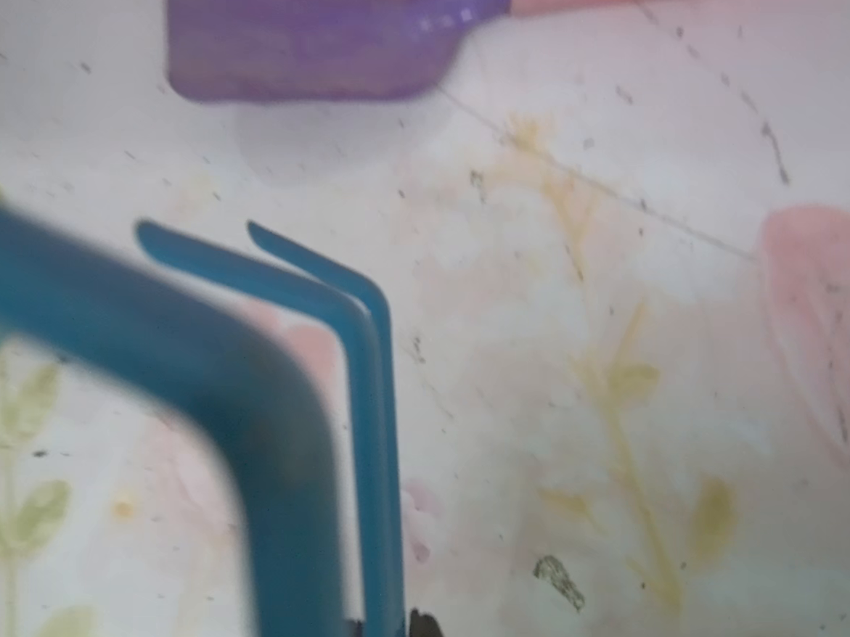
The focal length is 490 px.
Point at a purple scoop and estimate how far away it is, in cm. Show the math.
Pixel: (289, 20)
Edge pixels: (167, 22), (480, 22)
Span in pixels = 480 − 167 = 313 px
Real span ≈ 9.3 cm
Depth = focal length × real span ÷ span in pixels = 490 × 9.3 ÷ 313 = 14.6 cm
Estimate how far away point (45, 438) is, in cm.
15.6
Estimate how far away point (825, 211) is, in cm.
14.3
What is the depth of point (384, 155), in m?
0.154
